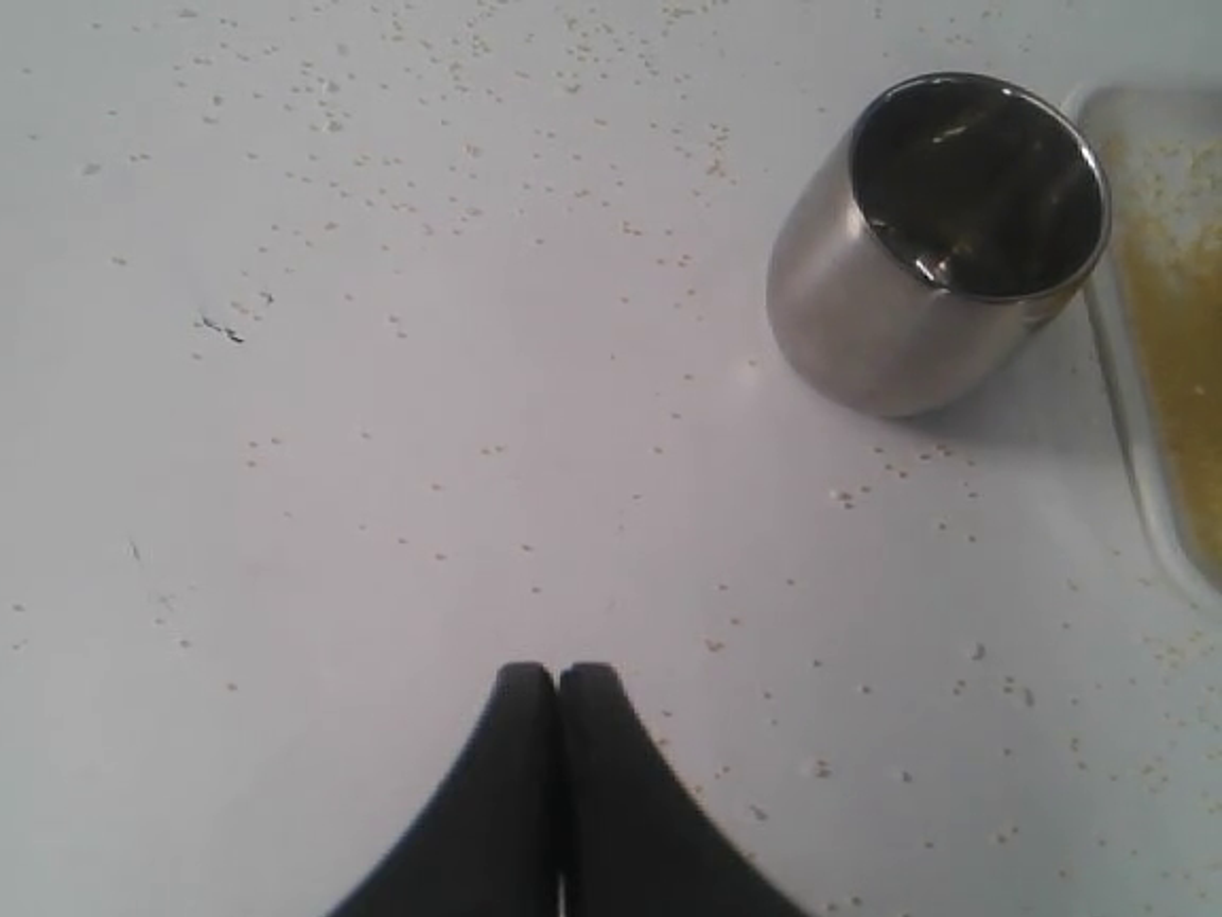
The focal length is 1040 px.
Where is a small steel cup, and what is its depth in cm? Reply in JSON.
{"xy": [951, 223], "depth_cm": 29.6}
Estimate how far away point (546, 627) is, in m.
0.277
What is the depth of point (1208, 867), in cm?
27.0
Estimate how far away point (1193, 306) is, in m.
0.332
